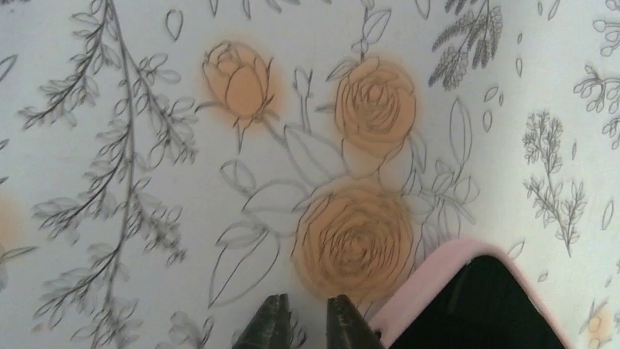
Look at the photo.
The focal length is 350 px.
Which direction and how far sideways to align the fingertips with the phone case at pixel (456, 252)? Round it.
Right 0.05 meters.
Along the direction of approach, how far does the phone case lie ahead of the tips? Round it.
Approx. 0.02 meters.
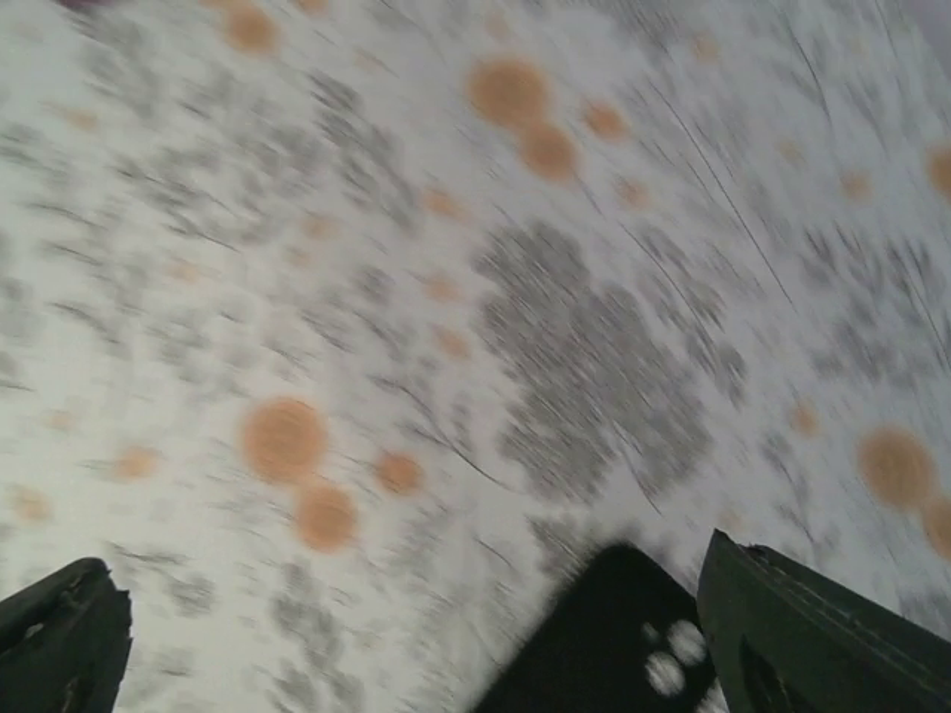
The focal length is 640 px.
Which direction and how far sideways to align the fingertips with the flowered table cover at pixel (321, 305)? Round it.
Left 0.05 meters.
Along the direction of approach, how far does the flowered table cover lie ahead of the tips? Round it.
Approx. 0.22 meters.
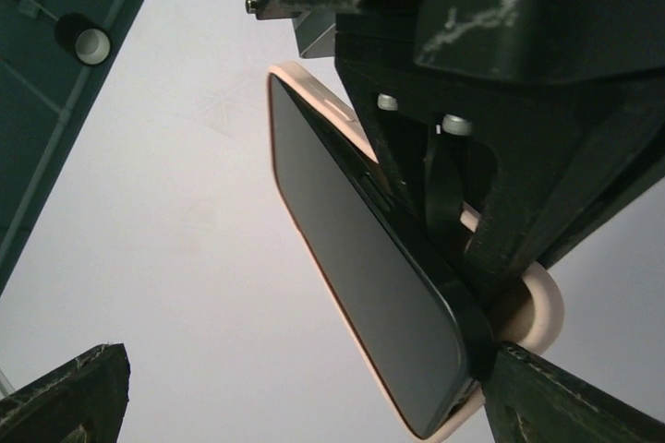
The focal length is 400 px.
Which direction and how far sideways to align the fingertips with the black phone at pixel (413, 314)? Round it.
Right 0.03 meters.
